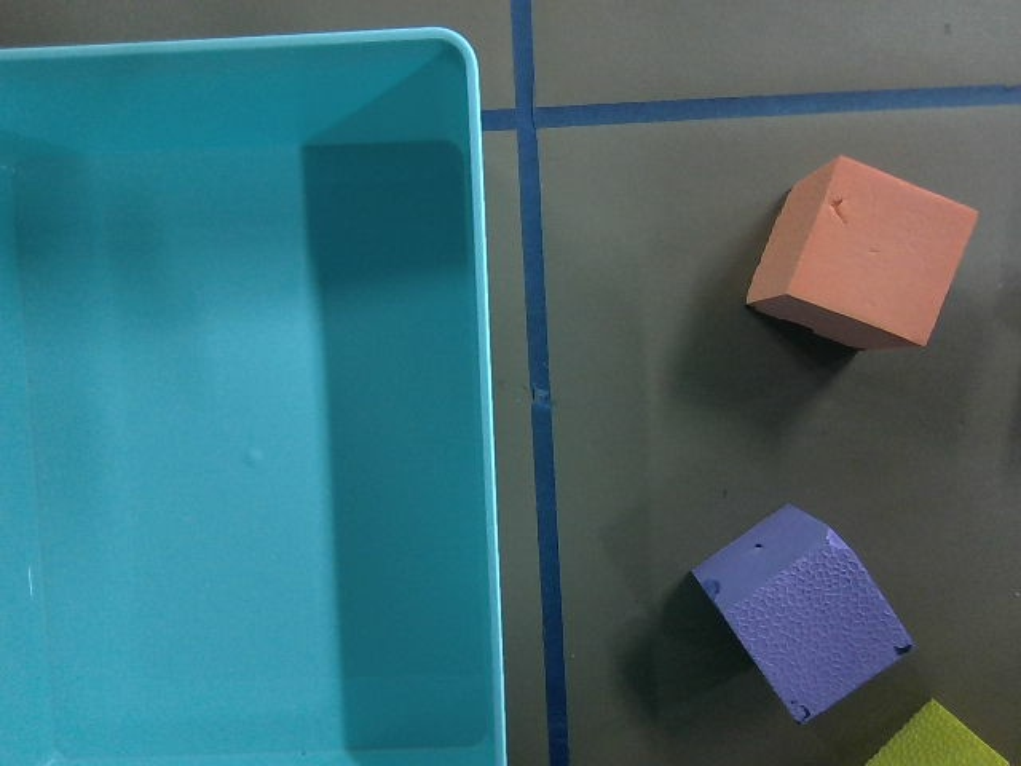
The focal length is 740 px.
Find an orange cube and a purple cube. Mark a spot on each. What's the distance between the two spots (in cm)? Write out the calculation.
Orange cube: at (863, 254), depth ≈ 30.4 cm
Purple cube: at (795, 594), depth ≈ 31.1 cm
Difference across the image ≈ 14.3 cm
Depth difference = 31.1 - 30.4 = 0.7 cm
Straight-line distance = √(difference across the image² + depth difference²) = √(14.3² + 0.7²) = 14.3 cm
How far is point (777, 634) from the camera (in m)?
0.31
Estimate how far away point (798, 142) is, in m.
0.36
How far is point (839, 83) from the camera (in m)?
0.36
